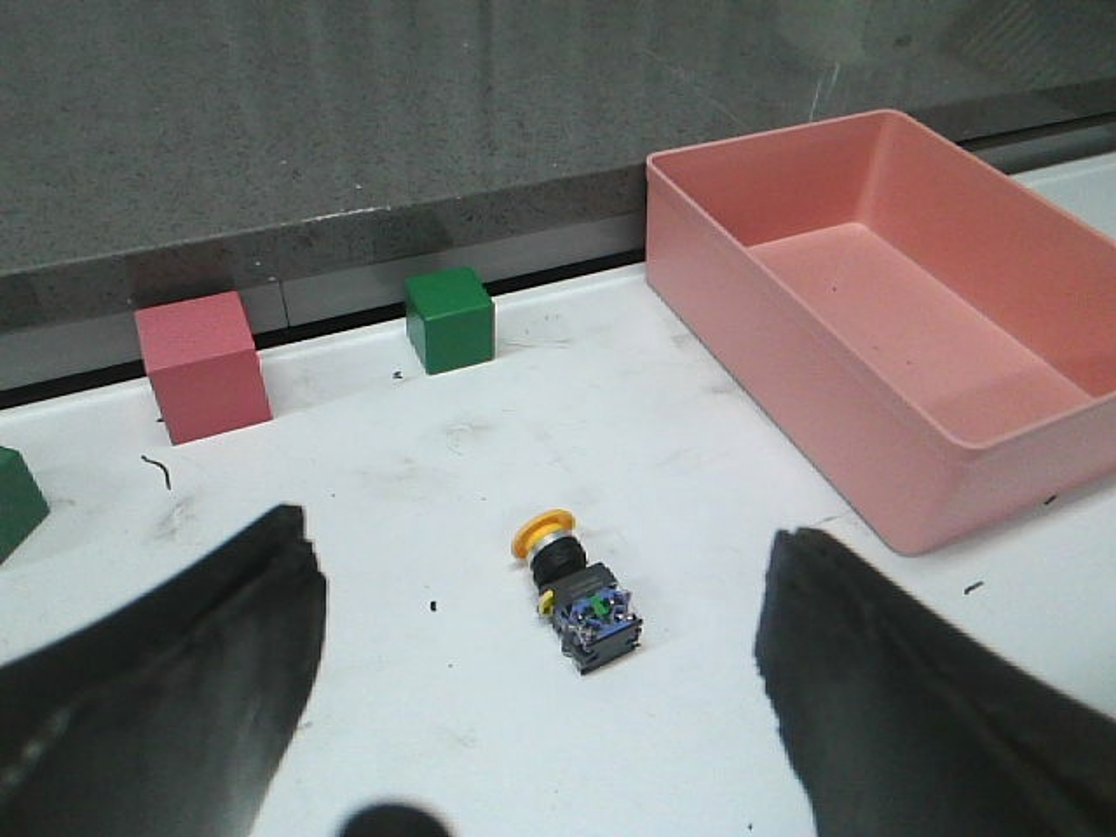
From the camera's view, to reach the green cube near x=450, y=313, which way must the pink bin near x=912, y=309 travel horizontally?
left
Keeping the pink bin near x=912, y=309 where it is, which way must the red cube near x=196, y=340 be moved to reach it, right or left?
right
